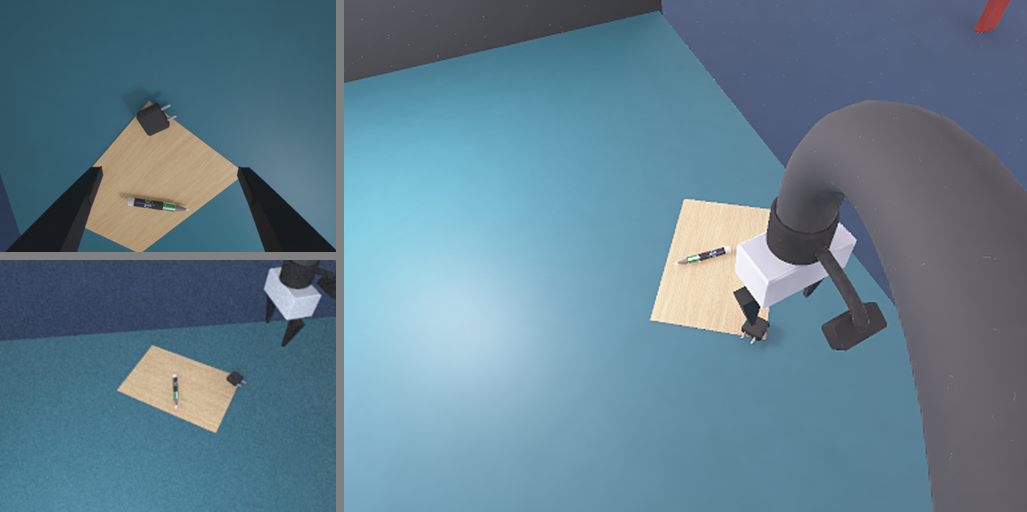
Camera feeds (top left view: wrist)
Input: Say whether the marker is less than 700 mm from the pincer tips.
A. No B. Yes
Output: B
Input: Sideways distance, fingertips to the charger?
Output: 19 mm left
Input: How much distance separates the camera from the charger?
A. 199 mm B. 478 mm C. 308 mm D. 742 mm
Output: C
